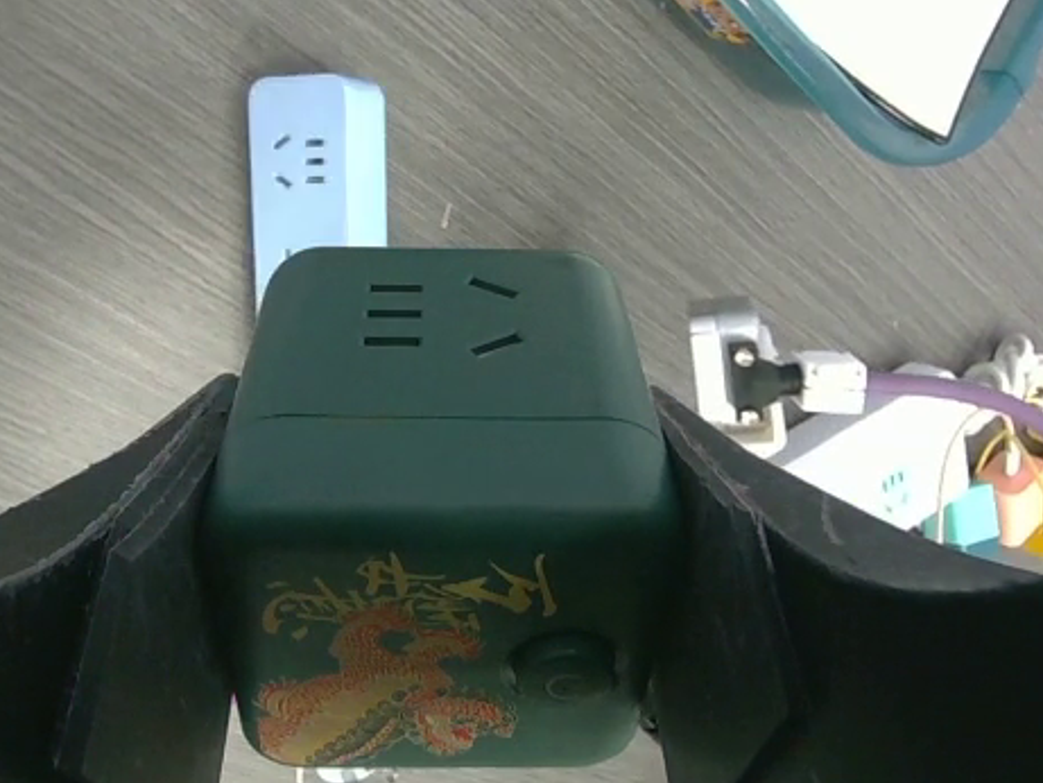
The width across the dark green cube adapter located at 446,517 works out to 5.2 centimetres.
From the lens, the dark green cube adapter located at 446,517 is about 9.7 centimetres away.
